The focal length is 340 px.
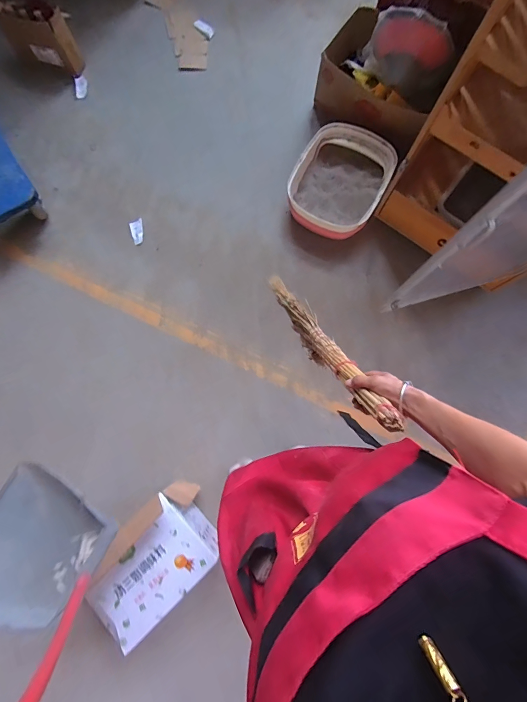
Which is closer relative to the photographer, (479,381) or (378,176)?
(479,381)

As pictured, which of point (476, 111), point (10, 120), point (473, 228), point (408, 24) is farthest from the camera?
point (10, 120)

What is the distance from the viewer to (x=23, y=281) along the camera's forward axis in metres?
1.512

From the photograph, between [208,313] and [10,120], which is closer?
[208,313]

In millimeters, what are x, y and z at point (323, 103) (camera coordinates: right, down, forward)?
(291, -1193, 1632)

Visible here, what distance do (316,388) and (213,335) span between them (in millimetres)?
494

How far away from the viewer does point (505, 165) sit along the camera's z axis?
1.005m

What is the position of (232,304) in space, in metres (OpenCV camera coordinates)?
(-0.137, -0.208, 1.516)

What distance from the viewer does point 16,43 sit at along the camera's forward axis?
1.700m

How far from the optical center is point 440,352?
1442 mm

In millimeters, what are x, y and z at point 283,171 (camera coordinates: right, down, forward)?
(97, -875, 1651)

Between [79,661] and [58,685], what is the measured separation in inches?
2.91

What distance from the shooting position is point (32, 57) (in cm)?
173.6

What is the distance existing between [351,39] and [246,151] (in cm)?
70.4

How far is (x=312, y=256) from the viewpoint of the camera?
5.017 feet

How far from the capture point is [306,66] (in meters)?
1.758

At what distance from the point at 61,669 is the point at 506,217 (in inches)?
87.24

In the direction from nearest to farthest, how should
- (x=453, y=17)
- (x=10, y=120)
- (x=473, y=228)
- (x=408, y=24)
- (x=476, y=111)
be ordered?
(x=473, y=228), (x=476, y=111), (x=408, y=24), (x=453, y=17), (x=10, y=120)

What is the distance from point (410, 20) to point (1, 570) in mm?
2081

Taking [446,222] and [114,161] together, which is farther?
[114,161]

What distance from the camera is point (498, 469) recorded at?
397 millimetres

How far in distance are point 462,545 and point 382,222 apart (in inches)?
59.38

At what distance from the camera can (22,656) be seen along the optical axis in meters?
1.510
